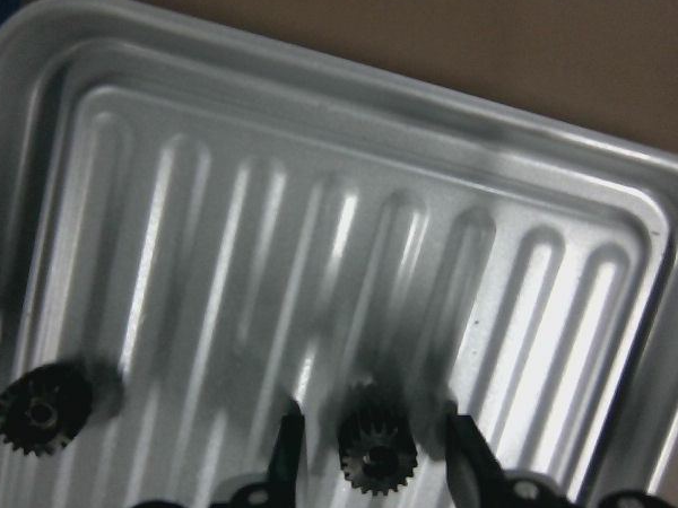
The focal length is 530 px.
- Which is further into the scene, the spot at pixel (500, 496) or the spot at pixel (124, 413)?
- the spot at pixel (124, 413)
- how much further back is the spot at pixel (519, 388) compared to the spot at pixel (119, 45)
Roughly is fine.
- 21 mm
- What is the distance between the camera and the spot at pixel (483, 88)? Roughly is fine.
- 141 mm
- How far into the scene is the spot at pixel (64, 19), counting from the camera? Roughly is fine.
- 124 mm
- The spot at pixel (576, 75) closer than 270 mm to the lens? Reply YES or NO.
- YES
